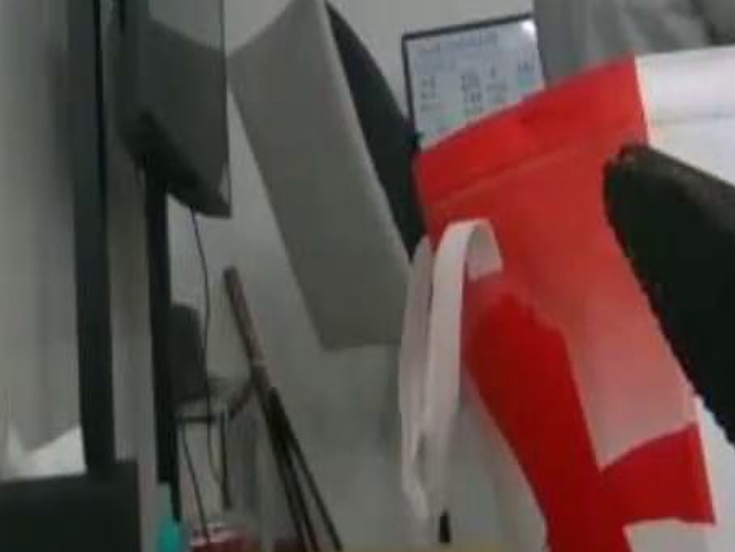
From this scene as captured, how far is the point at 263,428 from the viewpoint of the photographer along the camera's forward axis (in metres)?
3.25

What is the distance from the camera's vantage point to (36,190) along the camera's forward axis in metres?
1.09

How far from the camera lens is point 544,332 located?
385 millimetres

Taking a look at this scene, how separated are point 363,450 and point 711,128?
3160 mm

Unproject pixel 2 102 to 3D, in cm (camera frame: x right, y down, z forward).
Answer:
(-49.1, -17.4, 98.1)

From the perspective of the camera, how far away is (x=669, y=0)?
116.1cm

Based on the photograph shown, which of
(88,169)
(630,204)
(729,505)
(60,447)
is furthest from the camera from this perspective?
(88,169)

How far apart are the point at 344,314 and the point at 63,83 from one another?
1149 mm

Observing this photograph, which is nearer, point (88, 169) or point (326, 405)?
point (88, 169)

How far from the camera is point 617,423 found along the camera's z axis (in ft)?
1.21

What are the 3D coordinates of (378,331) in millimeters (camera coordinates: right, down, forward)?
(21, 105, 2143)

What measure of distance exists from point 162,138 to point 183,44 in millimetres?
193

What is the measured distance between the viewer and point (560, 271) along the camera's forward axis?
14.92 inches

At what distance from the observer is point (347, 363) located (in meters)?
3.46

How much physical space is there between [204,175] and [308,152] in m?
0.69

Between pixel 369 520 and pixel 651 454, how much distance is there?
317.7 cm

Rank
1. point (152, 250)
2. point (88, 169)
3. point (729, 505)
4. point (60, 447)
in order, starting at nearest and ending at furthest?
point (729, 505)
point (60, 447)
point (88, 169)
point (152, 250)

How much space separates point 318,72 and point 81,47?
0.85m

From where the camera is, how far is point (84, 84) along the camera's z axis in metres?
1.08

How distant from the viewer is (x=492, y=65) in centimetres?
316.2

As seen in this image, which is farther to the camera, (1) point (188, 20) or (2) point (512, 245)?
(1) point (188, 20)

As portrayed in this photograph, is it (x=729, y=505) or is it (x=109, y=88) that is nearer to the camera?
(x=729, y=505)

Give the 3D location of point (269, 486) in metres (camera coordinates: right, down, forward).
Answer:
(-0.411, 0.648, 3.297)
